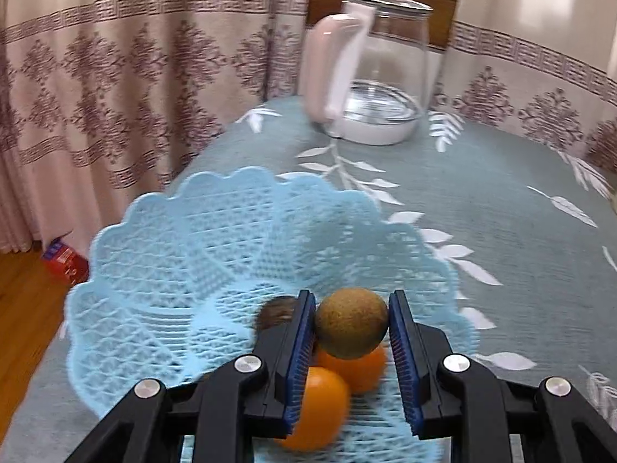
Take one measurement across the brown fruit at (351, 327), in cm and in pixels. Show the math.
Physical size ≈ 2.5 cm
Edge pixels: (351, 288), (351, 359)
Size in the image = 359 - 288 = 71 px
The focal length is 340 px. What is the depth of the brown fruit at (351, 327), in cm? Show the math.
Distance from the camera = focal length · physical size / size in the image = 340 · 2.5 / 71 = 12.0 cm
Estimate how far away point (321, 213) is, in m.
0.24
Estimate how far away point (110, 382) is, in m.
0.11
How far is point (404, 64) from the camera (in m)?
0.40
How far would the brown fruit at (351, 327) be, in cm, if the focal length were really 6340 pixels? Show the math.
Distance from the camera = focal length · physical size / size in the image = 6340 · 2.5 / 71 = 223.2 cm
